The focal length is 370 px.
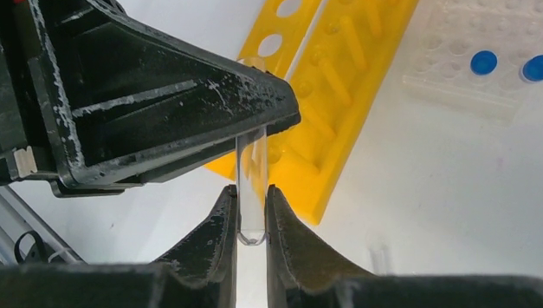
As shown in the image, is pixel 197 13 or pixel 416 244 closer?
pixel 416 244

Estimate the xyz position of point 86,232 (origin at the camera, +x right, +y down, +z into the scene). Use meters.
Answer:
(-0.207, 0.088, 0.408)

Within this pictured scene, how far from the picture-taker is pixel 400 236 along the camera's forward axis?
0.277 m

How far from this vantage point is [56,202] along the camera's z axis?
441 mm

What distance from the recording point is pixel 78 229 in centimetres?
41.5

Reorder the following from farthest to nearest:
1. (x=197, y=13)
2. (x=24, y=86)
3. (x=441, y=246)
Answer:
(x=197, y=13)
(x=441, y=246)
(x=24, y=86)

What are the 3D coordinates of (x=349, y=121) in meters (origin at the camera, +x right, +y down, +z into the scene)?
(0.063, -0.027, 0.305)

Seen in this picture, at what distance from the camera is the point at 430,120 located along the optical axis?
11.47 inches

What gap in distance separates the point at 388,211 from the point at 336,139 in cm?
6.9

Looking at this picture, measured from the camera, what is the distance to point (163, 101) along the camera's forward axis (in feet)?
0.470

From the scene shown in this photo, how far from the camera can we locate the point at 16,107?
12.5 cm

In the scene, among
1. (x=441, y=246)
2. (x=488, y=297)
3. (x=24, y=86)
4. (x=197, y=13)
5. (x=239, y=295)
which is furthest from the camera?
(x=197, y=13)

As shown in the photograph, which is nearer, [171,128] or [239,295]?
[171,128]

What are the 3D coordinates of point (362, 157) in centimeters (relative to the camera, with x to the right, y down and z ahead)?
(7.3, 0.3, 30.5)

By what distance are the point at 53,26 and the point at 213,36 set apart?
287 millimetres

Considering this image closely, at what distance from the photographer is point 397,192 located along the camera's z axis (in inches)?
11.28

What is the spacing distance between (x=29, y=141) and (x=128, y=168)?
3.4 cm

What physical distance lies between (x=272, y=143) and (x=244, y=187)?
0.611ft

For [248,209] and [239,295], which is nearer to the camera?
[248,209]

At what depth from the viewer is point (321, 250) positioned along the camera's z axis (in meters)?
0.086

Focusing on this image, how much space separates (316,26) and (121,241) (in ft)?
0.950

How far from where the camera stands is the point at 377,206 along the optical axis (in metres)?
0.290
